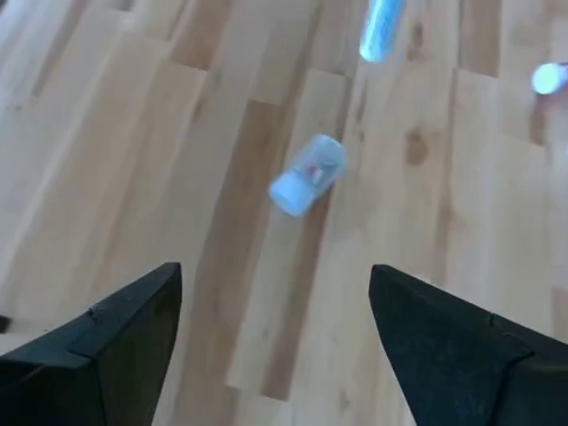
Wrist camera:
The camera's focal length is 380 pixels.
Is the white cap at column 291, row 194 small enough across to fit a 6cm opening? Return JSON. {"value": true}
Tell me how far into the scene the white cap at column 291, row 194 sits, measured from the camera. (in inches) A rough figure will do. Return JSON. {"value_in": 11}
